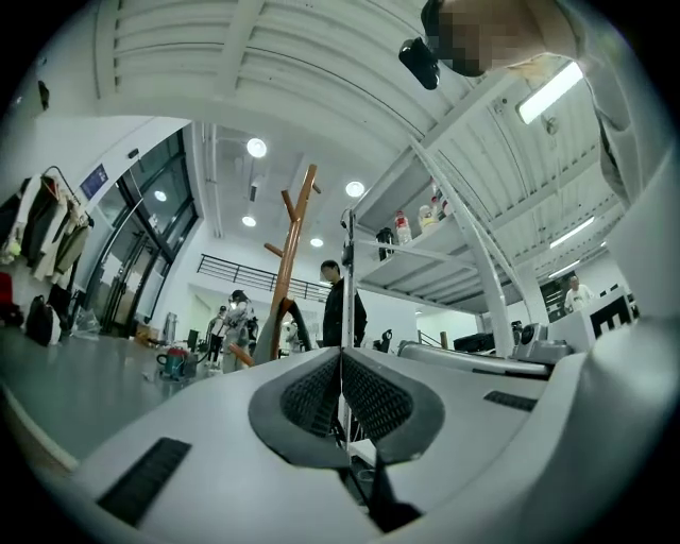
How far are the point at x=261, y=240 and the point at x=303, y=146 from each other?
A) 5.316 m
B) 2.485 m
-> A) 5.316 m
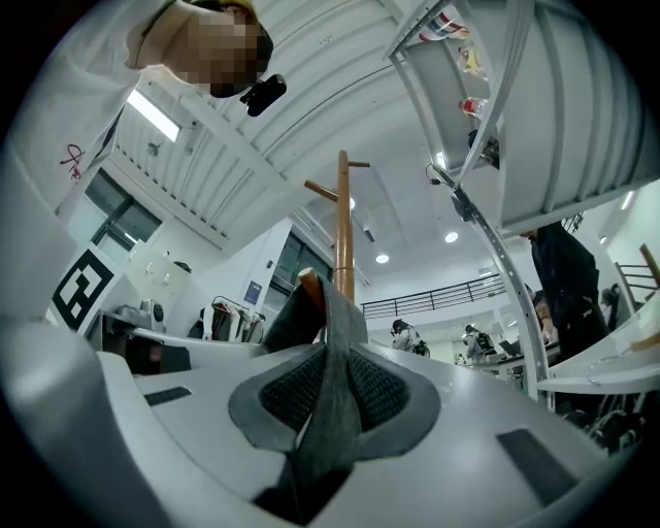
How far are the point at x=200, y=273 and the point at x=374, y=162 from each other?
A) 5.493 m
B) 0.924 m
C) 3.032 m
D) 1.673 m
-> C) 3.032 m
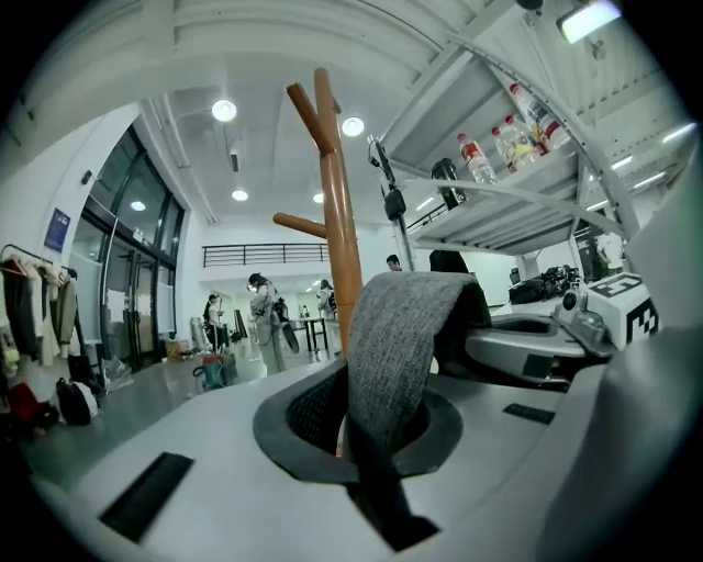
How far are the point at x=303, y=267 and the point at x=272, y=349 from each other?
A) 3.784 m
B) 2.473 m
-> A) 3.784 m
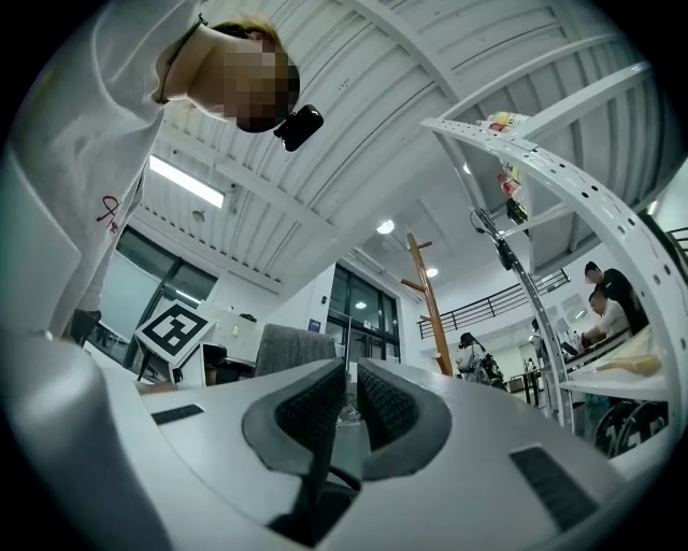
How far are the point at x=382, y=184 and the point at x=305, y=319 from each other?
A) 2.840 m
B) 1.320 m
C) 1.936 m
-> A) 2.840 m
